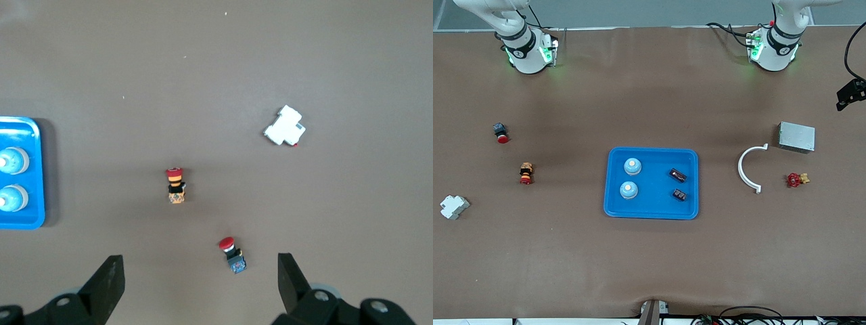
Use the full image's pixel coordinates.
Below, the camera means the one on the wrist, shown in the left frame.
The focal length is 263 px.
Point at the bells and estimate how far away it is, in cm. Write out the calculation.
Position in the image: (12, 161)
Opposite edges: (15, 147), (15, 174)
Apparent span = 174 - 147 = 27 px
True span ≈ 6.2 cm
Distance from the camera = focal length · true span / apparent span = 263 · 6.2 / 27 = 60.4 cm
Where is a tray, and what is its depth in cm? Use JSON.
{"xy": [34, 169], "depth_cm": 62.5}
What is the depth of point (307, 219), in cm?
61.0
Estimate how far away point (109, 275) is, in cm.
12.9
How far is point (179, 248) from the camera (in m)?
0.63
